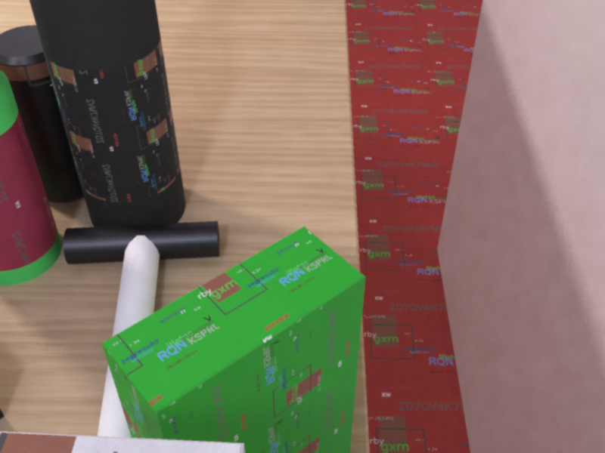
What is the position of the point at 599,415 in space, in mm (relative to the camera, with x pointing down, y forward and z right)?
(168, 638, 263)

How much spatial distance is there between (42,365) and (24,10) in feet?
1.67

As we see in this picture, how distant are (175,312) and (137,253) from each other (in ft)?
0.76

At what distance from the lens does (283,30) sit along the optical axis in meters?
0.79

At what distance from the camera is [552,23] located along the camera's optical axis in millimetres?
778

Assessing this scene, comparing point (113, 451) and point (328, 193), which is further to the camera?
point (328, 193)

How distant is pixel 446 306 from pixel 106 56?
1036 mm

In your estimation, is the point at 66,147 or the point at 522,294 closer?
the point at 66,147

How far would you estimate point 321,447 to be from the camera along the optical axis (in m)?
0.37

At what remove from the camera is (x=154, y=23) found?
463mm

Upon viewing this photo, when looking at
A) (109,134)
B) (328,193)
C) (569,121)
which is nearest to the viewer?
(109,134)

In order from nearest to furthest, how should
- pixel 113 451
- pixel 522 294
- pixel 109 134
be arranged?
1. pixel 113 451
2. pixel 109 134
3. pixel 522 294

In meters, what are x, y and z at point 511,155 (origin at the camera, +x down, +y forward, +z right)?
(-0.091, 0.932, 0.270)

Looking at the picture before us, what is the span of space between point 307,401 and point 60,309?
246mm

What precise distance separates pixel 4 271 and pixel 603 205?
49.4 centimetres

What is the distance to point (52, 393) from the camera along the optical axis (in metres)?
0.46

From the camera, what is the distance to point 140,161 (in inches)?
19.91

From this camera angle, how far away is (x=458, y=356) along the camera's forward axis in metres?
1.25

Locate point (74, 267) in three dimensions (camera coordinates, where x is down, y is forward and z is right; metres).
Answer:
(0.030, 0.533, -0.169)

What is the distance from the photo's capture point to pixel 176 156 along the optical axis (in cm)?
54.1

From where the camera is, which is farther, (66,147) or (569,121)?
(569,121)

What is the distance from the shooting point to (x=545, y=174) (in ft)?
2.61

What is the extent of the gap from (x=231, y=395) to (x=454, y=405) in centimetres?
99.9
